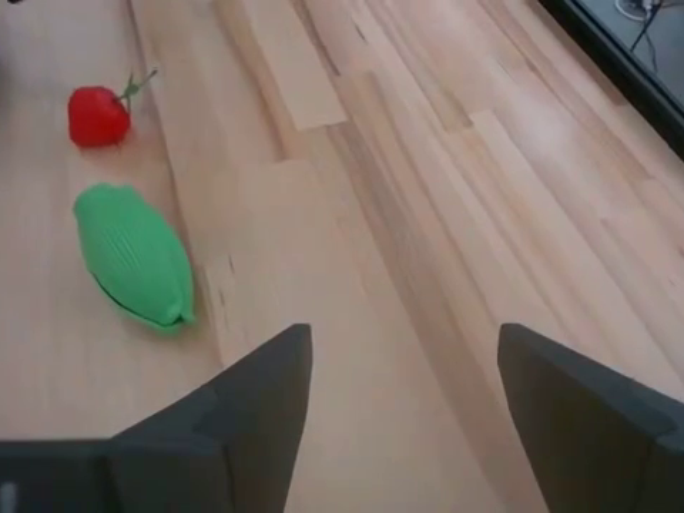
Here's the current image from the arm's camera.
From where the camera stands, is the surface at (x=506, y=277) or the surface at (x=146, y=77) closer? Answer in a sentence.
Answer:
I'd say the surface at (x=506, y=277).
Is the distance from the camera to the surface at (x=244, y=20) greater than the distance to the surface at (x=13, y=160)?
Answer:
yes
Length of the straight line joining the surface at (x=506, y=277) and the surface at (x=670, y=171) (inches)? Tell me briefly.
Answer:
~7.3 inches
Estimate the real-world distance between the surface at (x=244, y=20) and the surface at (x=13, y=160). I need it in inches. Tell me briefly.
Answer:
approx 8.6 inches
How far is the surface at (x=670, y=171) from where the picture was taken (inches)? Tell me briefly.
Answer:
Looks like 14.0 inches.
